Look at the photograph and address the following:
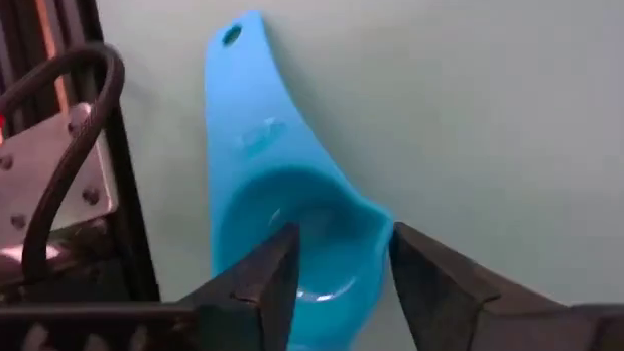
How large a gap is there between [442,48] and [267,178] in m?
0.082

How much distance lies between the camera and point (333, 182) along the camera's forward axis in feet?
0.371

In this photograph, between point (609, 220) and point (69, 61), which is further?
point (69, 61)

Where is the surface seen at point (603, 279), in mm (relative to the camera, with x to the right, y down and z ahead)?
(100, 36, 110)

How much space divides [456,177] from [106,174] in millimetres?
168

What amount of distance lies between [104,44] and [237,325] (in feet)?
0.565

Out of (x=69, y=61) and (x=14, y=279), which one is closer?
(x=14, y=279)

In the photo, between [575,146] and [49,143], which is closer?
[575,146]

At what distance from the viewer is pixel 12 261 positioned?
12.6 cm

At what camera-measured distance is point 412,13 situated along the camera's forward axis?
0.125 m

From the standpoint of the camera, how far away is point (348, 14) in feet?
0.438

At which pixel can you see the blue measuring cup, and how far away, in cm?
(282, 196), 12.3 cm

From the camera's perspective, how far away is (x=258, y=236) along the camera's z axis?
0.128m

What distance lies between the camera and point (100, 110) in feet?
0.484

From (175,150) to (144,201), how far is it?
0.034 metres

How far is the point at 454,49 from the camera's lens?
0.398 ft

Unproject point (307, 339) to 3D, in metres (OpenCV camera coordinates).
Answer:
(-0.001, 0.055, 0.108)

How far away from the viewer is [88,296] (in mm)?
126
